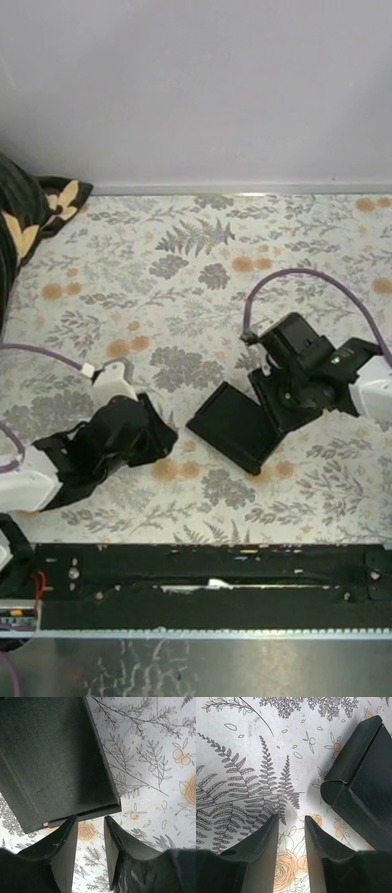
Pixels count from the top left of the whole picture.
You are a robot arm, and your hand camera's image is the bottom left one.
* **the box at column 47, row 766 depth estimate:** 0.154 m
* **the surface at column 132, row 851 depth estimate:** 0.073 m
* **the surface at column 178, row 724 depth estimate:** 0.157 m
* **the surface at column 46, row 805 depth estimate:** 0.171 m
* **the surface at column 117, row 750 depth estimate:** 0.172 m
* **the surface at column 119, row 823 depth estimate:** 0.206 m
